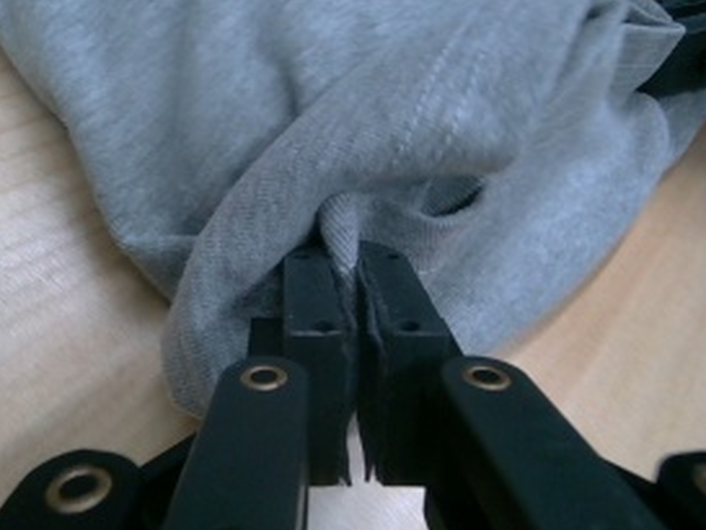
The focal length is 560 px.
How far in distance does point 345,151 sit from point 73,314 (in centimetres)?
6.2

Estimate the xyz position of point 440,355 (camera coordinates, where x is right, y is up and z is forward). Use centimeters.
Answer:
(1.2, -1.2, 7.8)

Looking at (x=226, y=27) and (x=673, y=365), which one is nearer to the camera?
(x=226, y=27)

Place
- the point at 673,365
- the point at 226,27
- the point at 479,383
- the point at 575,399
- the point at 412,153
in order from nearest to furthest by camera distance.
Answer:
the point at 479,383 → the point at 412,153 → the point at 226,27 → the point at 575,399 → the point at 673,365

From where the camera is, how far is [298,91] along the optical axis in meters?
0.106

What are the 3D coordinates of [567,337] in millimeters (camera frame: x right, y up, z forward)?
(58, -20, 162)

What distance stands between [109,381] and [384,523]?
0.203ft

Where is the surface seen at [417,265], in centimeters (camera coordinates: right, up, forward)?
(1.3, 0.0, 11.7)

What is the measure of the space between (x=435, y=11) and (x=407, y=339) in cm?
8.2

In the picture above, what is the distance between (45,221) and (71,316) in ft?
0.072

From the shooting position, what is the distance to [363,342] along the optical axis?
8.9 cm

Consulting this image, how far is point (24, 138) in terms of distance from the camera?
0.380 feet

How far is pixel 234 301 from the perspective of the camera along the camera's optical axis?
9.1 cm

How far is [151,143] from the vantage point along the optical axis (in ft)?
0.338

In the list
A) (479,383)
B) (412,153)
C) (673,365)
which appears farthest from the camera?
(673,365)

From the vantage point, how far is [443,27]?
11.4cm

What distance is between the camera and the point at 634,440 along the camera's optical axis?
156mm

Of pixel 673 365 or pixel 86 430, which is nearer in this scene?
pixel 86 430

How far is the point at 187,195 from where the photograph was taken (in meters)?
0.101

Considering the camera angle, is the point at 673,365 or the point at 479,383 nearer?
the point at 479,383

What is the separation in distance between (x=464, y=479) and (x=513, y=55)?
3.26 inches

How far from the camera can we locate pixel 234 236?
0.091 m

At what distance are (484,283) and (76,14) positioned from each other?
0.361ft
